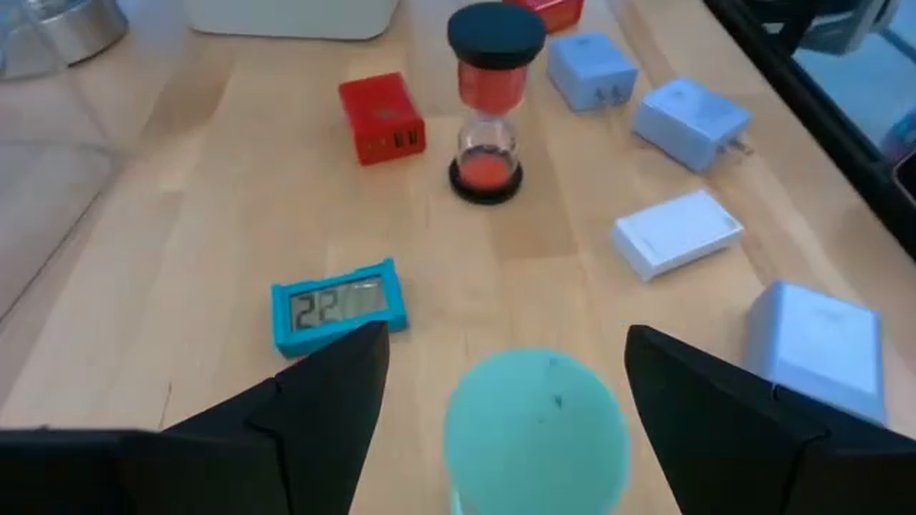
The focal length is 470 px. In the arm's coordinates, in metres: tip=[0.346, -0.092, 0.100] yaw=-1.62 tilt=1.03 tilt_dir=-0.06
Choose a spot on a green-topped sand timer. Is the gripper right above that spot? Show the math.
Green-topped sand timer: pixel (534, 415)
Going straight down, the gripper lands at: (501, 364)
Offset right in the image: about 0.007 m
Offset up in the image: about -0.014 m
Image right, in the arm's axes = (cos(yaw), sin(yaw)) = (cos(-1.62), sin(-1.62)) = (-0.049, -0.999)
Image up, in the arm's axes = (-sin(yaw), cos(yaw)) = (0.999, -0.049)
Move = offset right * image right + offset up * image up = 0.007 * (-0.049, -0.999) + (-0.014) * (0.999, -0.049) = (-0.014, -0.006) m
Goal = tip + move = (0.346, -0.092) + (-0.014, -0.006) = (0.332, -0.098) m
Distance to move = sqrt((-0.014)^2 + (-0.006)^2) = 0.015 m
Lined up (within 0.02 m)? 0.015 < 0.02, so yes
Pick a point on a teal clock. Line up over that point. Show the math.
Teal clock: pixel (339, 306)
Going straight down, the gripper lands at: (501, 364)
Offset right in the image: about -0.070 m
Offset up in the image: about 0.072 m
Image right, in the arm's axes = (cos(yaw), sin(yaw)) = (cos(-1.62), sin(-1.62)) = (-0.049, -0.999)
Image up, in the arm's axes = (-sin(yaw), cos(yaw)) = (0.999, -0.049)
Move = offset right * image right + offset up * image up = -0.070 * (-0.049, -0.999) + 0.072 * (0.999, -0.049) = (0.075, 0.066) m
Goal = tip + move = (0.346, -0.092) + (0.075, 0.066) = (0.421, -0.026) m
Distance to move = sqrt(0.075^2 + 0.066^2) = 0.100 m
Lined up already (within 0.02 m)? 0.100 >= 0.02, so no
